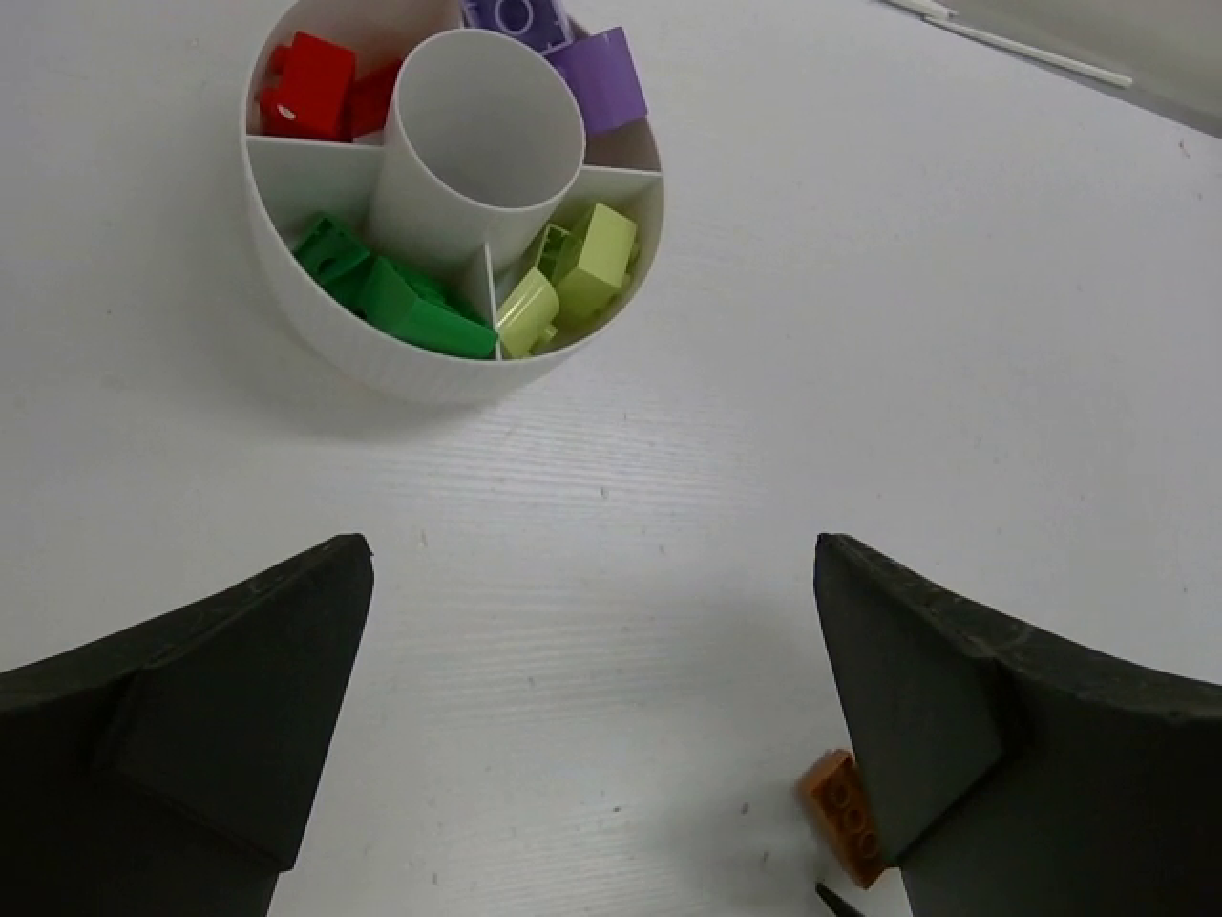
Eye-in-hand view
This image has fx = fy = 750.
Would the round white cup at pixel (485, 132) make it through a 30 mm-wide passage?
No
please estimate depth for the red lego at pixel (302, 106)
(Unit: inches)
Approx. 9.4 in
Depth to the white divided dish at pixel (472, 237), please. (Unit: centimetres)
Approx. 25.1 cm
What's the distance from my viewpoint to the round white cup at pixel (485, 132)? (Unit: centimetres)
Approx. 27.1 cm
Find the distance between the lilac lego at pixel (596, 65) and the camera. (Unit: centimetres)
Approx. 27.2 cm
